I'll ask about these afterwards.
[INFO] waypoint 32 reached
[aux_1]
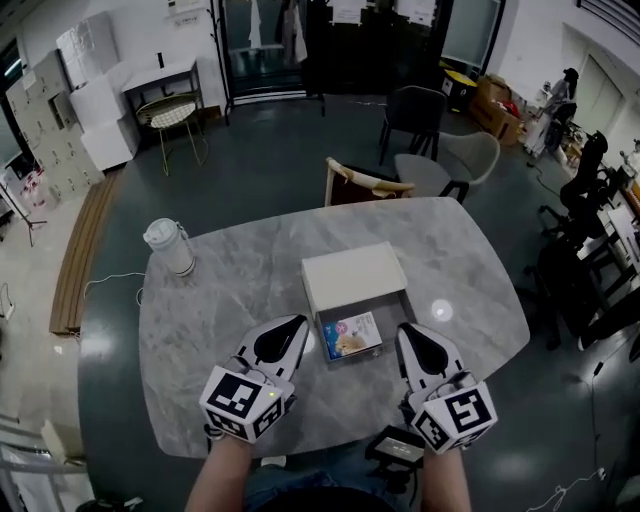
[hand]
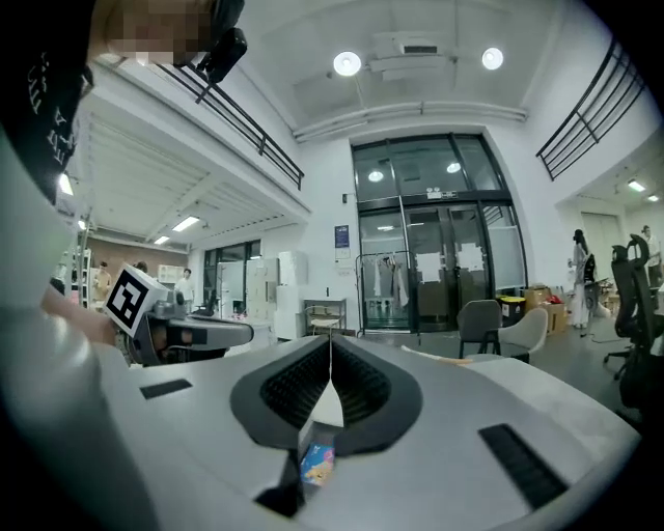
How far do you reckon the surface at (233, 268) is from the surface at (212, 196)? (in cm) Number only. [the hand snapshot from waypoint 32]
264

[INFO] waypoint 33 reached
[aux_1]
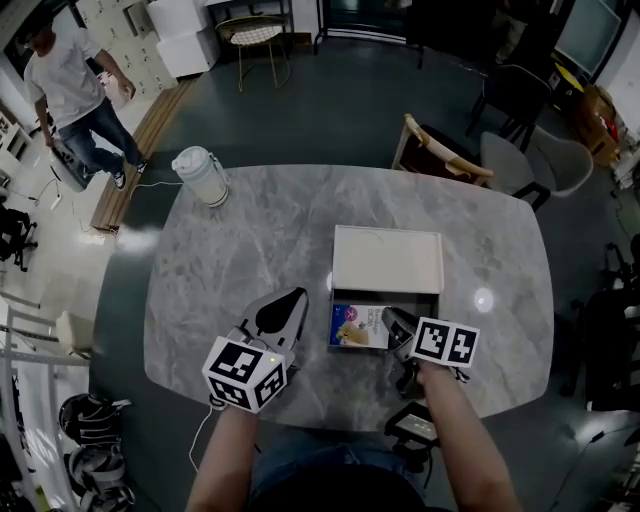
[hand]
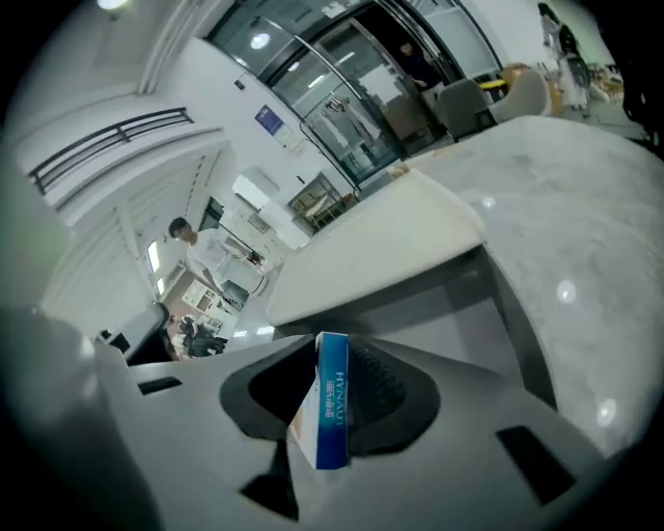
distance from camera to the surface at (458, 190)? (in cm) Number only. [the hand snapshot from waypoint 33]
20

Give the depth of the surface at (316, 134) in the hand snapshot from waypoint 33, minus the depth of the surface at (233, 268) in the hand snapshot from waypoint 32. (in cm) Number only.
-226

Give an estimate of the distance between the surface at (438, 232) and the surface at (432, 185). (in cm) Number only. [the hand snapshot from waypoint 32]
108

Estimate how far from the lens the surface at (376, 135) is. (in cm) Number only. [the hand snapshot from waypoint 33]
162

